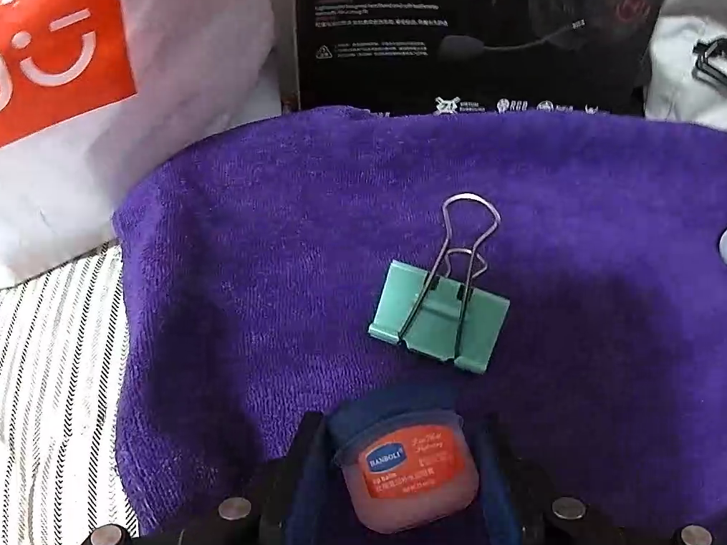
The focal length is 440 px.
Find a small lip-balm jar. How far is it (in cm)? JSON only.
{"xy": [408, 467], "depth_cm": 10.2}
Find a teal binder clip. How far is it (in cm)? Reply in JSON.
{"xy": [444, 318], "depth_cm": 14.1}
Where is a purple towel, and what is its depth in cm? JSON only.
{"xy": [631, 373], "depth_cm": 14.7}
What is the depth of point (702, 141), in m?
0.208
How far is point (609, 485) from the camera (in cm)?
12.3
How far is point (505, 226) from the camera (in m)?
0.185
